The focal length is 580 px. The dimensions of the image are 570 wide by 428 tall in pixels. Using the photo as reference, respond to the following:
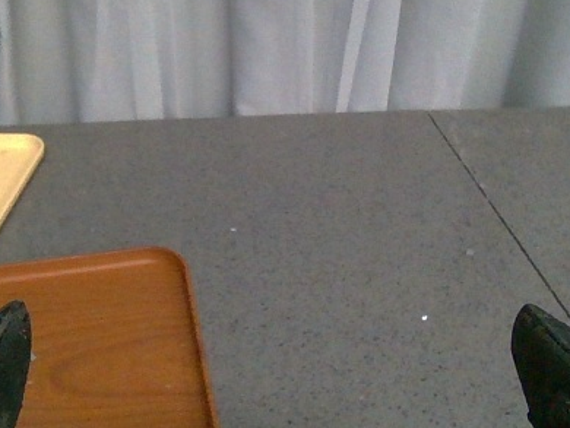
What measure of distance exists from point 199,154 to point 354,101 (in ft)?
0.66

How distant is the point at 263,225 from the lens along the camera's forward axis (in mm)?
521

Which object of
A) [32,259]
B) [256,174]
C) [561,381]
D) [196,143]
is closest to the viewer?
[561,381]

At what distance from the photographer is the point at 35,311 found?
1.378ft

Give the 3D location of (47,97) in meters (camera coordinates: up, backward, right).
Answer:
(0.139, -0.660, -0.282)

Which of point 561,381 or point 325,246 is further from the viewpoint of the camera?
point 325,246

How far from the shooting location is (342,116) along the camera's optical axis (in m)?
0.70

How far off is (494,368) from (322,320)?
0.12 metres

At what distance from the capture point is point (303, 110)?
0.69 meters

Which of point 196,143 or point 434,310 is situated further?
point 196,143

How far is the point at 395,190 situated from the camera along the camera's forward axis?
1.895 feet

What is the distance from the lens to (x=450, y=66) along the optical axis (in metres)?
0.68

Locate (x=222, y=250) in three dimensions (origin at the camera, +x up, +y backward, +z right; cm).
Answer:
(-3.0, -49.0, -5.3)

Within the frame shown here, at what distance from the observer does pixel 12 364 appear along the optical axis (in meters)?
0.09

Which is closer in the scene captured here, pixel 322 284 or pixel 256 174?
pixel 322 284

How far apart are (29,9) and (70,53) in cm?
6.3

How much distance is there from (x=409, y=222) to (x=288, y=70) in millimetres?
231

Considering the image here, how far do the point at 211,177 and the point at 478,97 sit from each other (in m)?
0.36

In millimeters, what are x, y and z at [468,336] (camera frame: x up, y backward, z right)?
(-87, -430, 129)

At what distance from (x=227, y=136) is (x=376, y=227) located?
217mm

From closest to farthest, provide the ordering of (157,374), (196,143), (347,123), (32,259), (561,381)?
(561,381) < (157,374) < (32,259) < (196,143) < (347,123)

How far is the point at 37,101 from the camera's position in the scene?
660mm

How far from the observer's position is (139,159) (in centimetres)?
60.5
